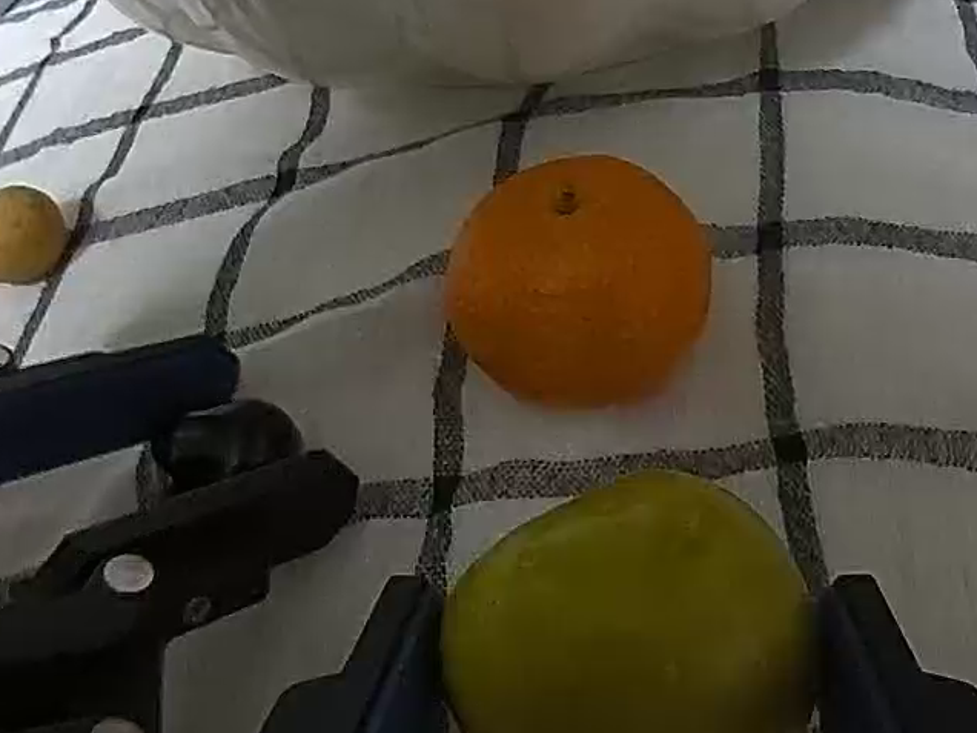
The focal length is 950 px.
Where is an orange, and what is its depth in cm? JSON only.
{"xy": [579, 280], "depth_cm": 15.2}
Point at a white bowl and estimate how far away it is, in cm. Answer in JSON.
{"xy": [464, 23], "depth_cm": 17.8}
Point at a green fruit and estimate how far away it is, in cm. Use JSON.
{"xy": [629, 646], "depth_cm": 10.1}
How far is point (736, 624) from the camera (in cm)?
10.3
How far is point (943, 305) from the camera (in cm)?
17.9
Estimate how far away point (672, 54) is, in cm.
23.6
